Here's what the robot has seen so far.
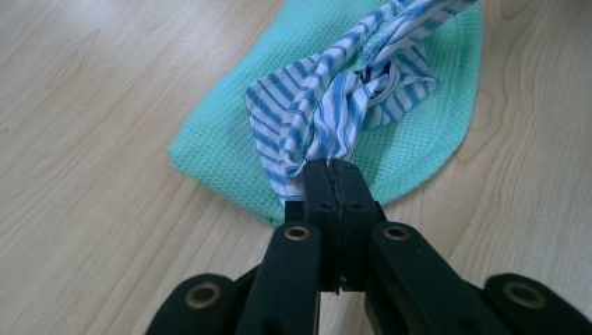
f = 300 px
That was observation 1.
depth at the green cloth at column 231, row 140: 13 cm
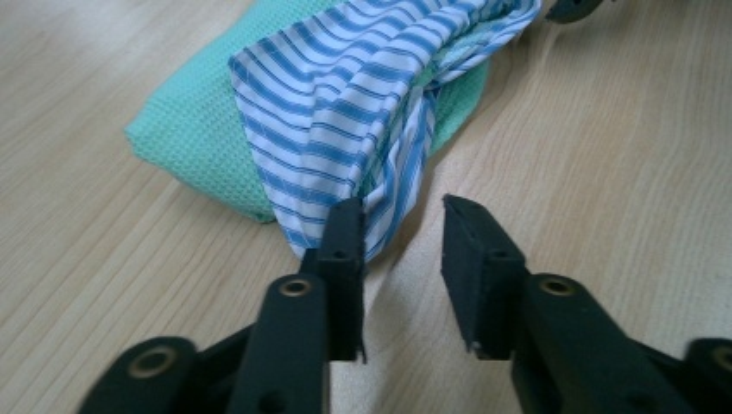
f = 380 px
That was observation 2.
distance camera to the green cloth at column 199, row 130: 14 cm
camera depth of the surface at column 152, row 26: 23 cm
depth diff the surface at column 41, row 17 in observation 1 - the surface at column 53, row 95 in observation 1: 4 cm
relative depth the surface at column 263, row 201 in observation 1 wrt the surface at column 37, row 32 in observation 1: -12 cm
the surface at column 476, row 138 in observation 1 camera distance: 15 cm
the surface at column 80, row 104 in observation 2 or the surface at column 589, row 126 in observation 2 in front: the surface at column 589, row 126 in observation 2
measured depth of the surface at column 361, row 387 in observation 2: 12 cm
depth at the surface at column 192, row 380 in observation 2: 6 cm
